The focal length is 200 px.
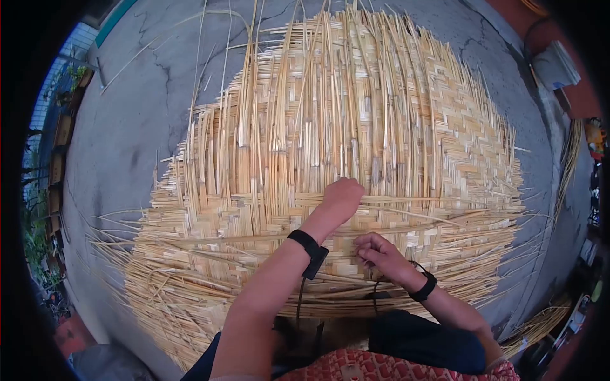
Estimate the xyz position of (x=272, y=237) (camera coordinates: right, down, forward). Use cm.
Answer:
(-11.7, 9.6, 49.1)

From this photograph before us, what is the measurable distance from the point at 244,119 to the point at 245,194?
19.8 cm

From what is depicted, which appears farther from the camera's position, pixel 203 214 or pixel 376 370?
pixel 203 214

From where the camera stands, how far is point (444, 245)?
0.500 metres

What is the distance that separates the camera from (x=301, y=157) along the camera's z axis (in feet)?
1.545

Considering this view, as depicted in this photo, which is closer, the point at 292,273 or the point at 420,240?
the point at 292,273

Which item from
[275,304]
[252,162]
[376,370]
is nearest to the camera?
[376,370]

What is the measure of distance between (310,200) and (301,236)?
151 mm

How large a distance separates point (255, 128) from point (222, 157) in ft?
0.372

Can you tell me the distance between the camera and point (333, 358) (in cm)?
22.6

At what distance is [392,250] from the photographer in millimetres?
359

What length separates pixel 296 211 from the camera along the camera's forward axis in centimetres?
48.2

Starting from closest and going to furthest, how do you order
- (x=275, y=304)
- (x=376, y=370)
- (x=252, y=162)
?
(x=376, y=370) < (x=275, y=304) < (x=252, y=162)

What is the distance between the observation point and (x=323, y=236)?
32.6 centimetres

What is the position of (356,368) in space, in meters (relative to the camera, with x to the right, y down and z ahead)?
(0.051, 0.224, 0.184)

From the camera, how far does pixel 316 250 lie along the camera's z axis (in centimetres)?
33.7

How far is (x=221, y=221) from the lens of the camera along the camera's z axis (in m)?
0.484

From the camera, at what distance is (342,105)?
458mm

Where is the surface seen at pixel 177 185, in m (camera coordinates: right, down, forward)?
(-0.400, -0.045, 0.454)

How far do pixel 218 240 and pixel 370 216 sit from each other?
0.413m

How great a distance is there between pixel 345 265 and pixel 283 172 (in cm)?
29.3

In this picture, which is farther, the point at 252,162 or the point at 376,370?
the point at 252,162

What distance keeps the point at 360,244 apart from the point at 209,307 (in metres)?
0.543
